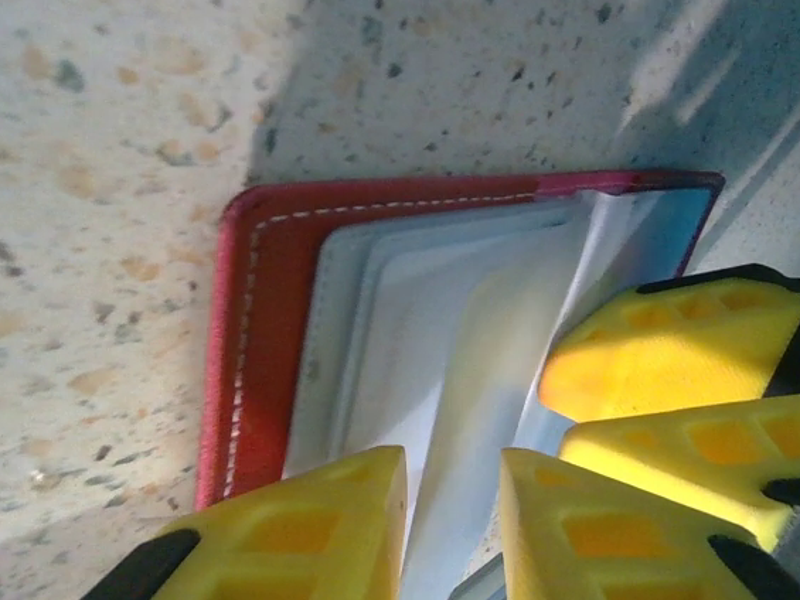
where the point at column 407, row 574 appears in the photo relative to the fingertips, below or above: Below.
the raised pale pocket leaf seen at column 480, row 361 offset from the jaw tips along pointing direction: 2.9 centimetres.
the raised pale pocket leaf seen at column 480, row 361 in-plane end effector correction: Right: 0.6 centimetres, up: 0.3 centimetres.
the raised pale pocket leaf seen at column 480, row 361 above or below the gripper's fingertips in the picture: Above.
